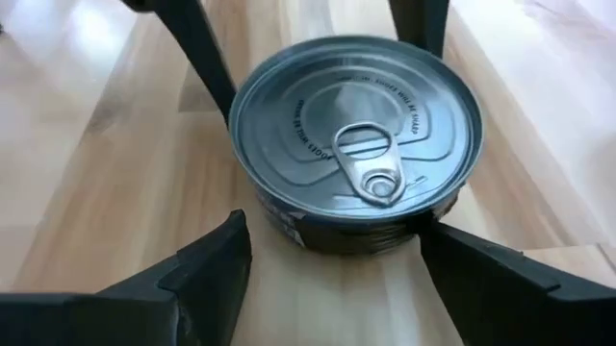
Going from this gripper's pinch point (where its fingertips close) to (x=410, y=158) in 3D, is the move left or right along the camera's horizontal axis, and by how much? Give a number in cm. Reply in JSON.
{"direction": "right", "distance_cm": 1.9}

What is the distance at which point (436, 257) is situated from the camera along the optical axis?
98mm

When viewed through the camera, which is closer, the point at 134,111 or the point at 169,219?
the point at 169,219

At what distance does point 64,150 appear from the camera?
6.01 inches

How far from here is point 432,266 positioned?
0.330 feet

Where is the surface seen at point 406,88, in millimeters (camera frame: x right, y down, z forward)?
(32, -29, 107)

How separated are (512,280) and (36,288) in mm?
151

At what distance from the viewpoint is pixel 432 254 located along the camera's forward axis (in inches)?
3.98

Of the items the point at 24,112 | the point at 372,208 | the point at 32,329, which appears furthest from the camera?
the point at 24,112

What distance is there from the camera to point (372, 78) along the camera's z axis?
11.0cm

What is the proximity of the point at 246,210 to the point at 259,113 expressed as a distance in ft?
0.15

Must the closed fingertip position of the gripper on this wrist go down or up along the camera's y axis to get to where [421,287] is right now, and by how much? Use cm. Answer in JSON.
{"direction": "down", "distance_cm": 2.2}

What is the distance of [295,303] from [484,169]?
10.3 centimetres

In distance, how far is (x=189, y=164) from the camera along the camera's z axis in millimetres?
147

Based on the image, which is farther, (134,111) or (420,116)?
(134,111)

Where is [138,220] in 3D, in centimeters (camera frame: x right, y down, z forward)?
(-7.2, 1.9, 12.9)

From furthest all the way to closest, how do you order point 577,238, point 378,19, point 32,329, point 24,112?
1. point 378,19
2. point 24,112
3. point 577,238
4. point 32,329

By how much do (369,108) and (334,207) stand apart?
0.04m

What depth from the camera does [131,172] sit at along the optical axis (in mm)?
144

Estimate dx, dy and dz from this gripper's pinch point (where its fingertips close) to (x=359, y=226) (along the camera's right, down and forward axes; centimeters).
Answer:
(0.2, -0.4, -2.2)

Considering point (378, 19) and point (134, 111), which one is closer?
point (134, 111)

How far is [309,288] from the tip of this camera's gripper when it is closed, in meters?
0.03

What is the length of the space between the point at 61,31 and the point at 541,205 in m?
0.31

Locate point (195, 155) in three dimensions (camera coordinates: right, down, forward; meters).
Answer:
(-0.056, -0.009, 0.150)

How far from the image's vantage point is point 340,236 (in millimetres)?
94

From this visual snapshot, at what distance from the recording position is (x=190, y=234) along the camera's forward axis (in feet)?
0.41

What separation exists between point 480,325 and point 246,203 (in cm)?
9.3
